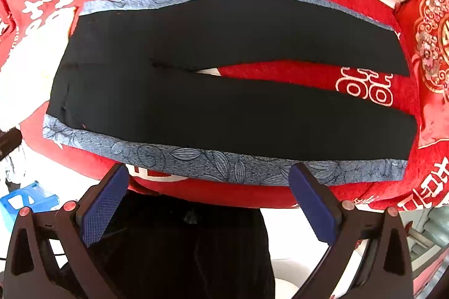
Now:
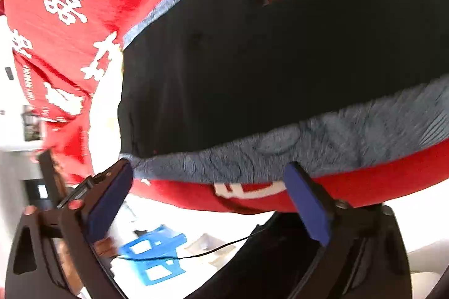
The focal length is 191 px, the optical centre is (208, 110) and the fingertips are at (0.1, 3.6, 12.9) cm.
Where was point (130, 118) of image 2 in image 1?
[68, 86]
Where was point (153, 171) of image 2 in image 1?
[80, 142]
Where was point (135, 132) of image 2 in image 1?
[69, 100]
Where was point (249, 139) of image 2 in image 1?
[168, 147]
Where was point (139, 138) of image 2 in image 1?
[70, 107]
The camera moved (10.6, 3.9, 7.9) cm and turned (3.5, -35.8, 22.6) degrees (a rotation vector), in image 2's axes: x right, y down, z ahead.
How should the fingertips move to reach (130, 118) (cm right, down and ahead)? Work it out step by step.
Same point in image 1: (68, 86)
Lens distortion: too large to triangulate
Estimated depth ≈ 34.0 cm
Right of the camera ≈ -14.9 cm
Down from the camera ≈ 1.5 cm
From the fingertips = (right, down, depth) − fingertips = (-14.9, 1.5, 34.0) − (0.1, 3.6, 12.9) = (-15.0, -2.1, 21.1) cm
Between the fingers? no
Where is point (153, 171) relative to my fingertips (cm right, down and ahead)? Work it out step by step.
Same point in image 1: (80, 142)
Lens distortion: too large to triangulate
Estimated depth ≈ 28.5 cm
Right of the camera ≈ -8.8 cm
Down from the camera ≈ 9.7 cm
From the fingertips = (right, down, depth) − fingertips = (-8.8, 9.7, 28.5) − (0.1, 3.6, 12.9) = (-8.9, 6.1, 15.6) cm
Between the fingers? no
